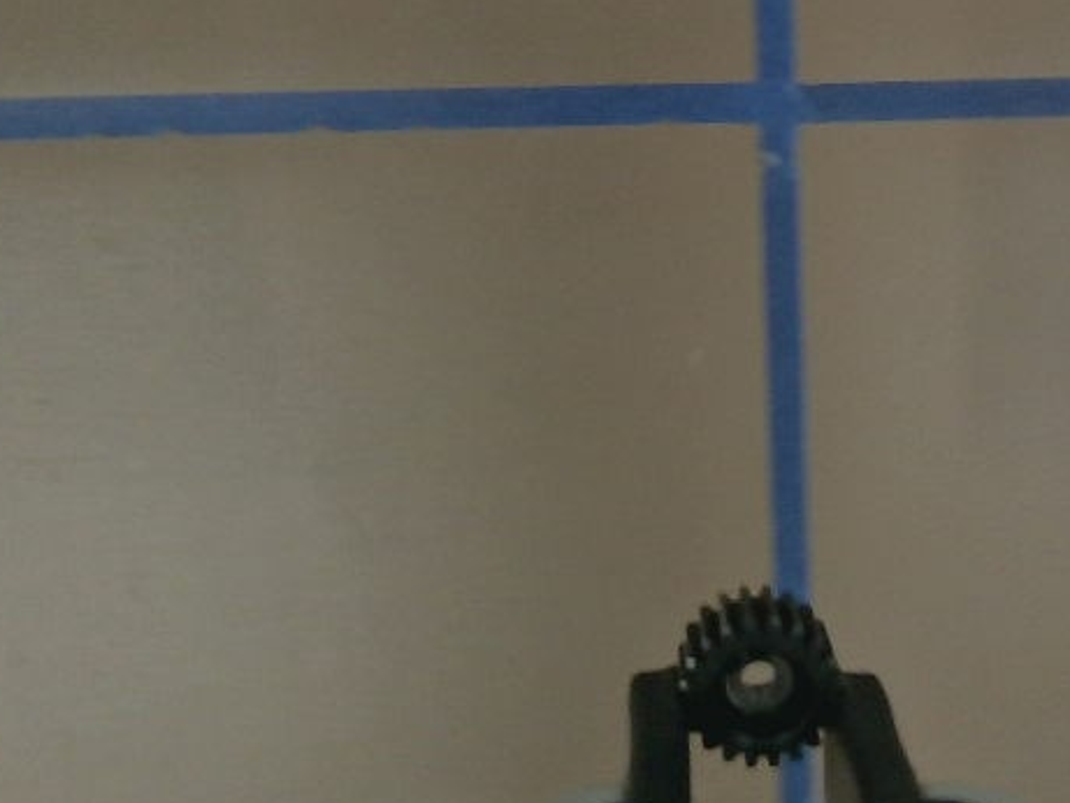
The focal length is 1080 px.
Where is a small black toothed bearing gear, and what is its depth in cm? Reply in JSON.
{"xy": [755, 671], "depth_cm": 15.1}
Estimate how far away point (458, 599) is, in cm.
28.6
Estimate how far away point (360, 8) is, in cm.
26.3
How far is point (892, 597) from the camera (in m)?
0.294
